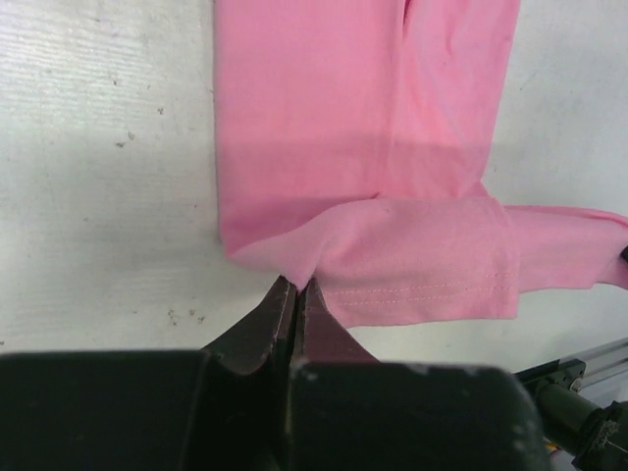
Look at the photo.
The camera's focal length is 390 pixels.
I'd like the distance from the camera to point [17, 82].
16.4 cm
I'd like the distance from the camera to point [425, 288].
19.5 cm
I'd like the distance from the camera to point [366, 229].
16.6 cm
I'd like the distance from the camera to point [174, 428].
3.0 cm
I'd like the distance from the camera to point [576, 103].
36.3 cm
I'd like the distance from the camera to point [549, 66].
33.1 cm
